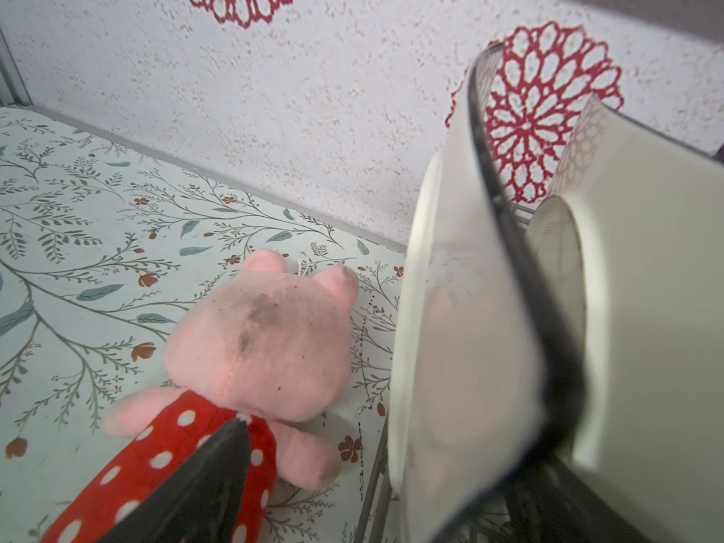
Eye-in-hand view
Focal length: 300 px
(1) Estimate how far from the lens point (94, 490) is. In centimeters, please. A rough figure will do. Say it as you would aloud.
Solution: Thirteen centimetres.
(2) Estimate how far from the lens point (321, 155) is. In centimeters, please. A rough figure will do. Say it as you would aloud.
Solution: Forty-one centimetres.
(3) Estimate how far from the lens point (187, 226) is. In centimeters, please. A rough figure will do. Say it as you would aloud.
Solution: Thirty-five centimetres.
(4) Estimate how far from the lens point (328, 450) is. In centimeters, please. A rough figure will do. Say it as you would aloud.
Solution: Eighteen centimetres.
